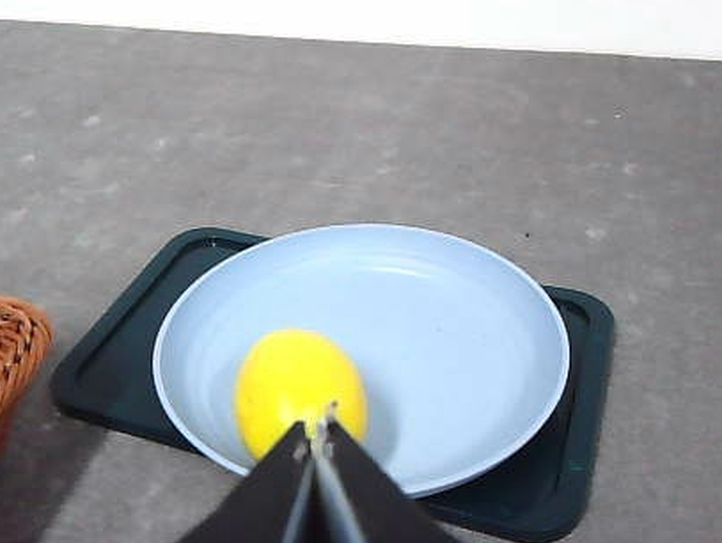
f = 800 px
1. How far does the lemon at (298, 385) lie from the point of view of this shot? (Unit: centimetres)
33 centimetres
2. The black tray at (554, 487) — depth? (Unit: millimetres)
349 millimetres
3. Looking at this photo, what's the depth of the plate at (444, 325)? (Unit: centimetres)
42 centimetres
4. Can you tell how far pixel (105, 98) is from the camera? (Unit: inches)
28 inches
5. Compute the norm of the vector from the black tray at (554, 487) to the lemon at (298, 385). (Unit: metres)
0.12 metres
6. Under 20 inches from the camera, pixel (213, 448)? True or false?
true
